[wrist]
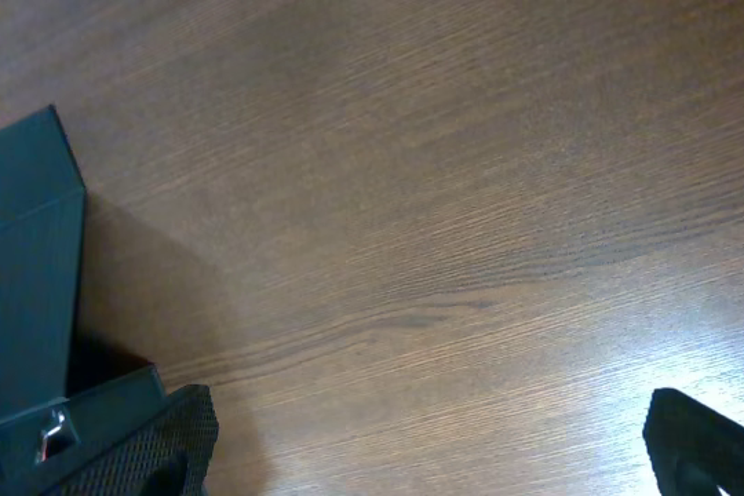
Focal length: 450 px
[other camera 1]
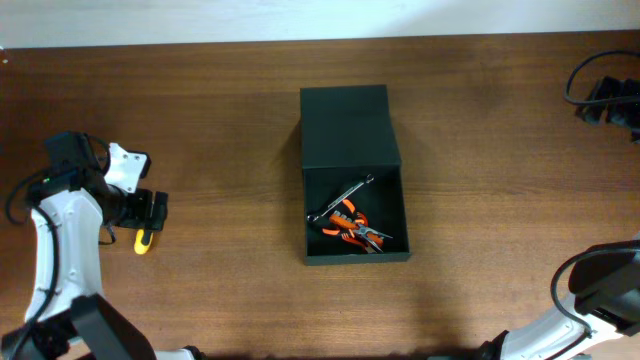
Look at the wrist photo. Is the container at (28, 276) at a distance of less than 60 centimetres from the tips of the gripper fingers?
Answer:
Yes
